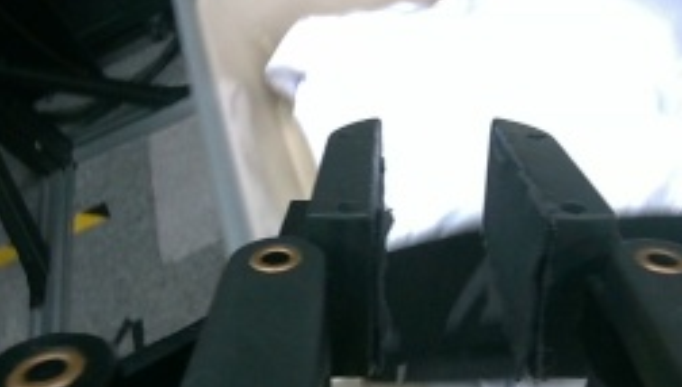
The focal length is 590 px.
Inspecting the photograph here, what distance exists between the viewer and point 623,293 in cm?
6.9

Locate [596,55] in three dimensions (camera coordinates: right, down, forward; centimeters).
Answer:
(10.7, -5.8, 23.6)

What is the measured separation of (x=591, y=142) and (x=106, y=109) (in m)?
1.374

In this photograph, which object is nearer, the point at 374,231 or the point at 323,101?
the point at 374,231

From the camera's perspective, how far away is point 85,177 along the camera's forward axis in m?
1.335

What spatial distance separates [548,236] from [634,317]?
0.056 ft

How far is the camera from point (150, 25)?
4.937ft

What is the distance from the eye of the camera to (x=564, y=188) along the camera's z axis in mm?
85

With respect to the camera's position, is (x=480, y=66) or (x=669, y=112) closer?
(x=669, y=112)

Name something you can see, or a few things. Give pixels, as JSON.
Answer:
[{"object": "basket", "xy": [228, 41]}]

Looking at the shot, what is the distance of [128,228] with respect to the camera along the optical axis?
47.79 inches

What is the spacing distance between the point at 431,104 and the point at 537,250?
181mm

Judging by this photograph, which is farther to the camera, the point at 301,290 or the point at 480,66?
the point at 480,66

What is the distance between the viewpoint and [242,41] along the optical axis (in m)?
0.280

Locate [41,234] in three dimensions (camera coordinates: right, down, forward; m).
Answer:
(-0.610, 0.084, 1.265)

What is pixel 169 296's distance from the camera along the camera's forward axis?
43.10 inches

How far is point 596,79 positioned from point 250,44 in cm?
15.9

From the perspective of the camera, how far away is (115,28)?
1449 mm
